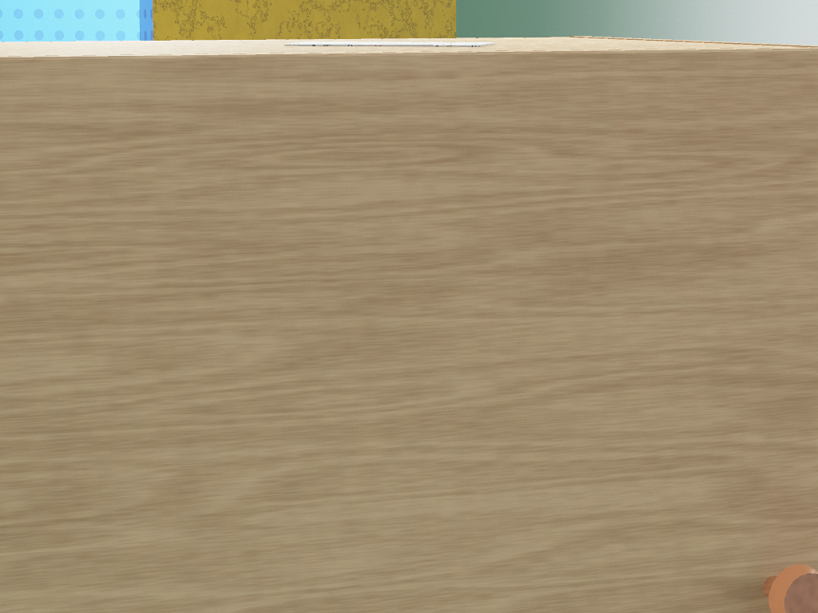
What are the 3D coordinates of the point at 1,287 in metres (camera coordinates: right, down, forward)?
(-0.151, -0.007, 0.981)

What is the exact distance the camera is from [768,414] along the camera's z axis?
1126 millimetres

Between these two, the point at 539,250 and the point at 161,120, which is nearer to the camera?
the point at 161,120

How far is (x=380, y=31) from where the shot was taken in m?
6.557

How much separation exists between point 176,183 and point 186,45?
173 millimetres

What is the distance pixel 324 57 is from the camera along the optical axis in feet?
3.359

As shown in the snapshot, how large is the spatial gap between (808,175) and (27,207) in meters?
0.341

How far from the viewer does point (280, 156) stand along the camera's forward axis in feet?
3.350

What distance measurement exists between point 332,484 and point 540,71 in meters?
0.186

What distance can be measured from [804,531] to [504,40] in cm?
28.7

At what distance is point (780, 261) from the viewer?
1.119 m

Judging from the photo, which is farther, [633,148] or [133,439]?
[633,148]

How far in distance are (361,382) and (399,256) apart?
5.2 centimetres

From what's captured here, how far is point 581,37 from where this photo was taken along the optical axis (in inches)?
52.12

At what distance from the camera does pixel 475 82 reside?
1052 millimetres

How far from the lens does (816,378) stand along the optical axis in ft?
3.720

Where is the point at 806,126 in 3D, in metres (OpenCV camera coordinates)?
(0.168, -0.076, 1.117)

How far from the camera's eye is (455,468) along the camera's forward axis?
1.067m

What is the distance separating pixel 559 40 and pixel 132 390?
35.5 centimetres

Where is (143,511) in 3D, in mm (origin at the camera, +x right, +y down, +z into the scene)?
(-102, 79, 1014)

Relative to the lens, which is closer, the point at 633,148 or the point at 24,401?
the point at 24,401
